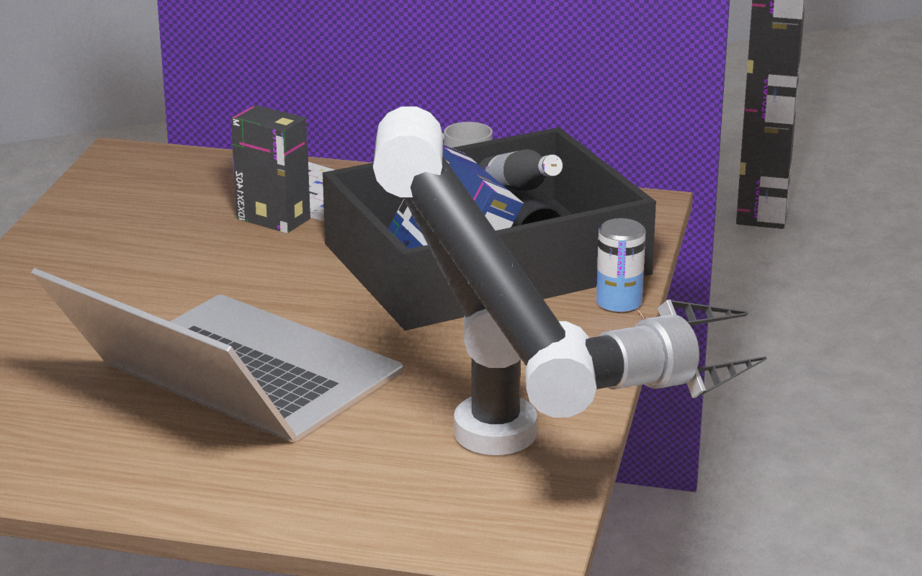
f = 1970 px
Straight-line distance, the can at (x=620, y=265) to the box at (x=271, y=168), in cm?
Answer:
58 centimetres.
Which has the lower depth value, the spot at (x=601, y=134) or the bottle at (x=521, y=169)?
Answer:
The bottle at (x=521, y=169).
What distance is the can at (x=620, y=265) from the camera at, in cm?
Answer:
277 centimetres.
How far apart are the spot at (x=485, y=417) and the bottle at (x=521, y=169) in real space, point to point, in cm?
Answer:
53 centimetres.
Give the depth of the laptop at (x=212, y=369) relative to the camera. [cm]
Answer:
243 centimetres.
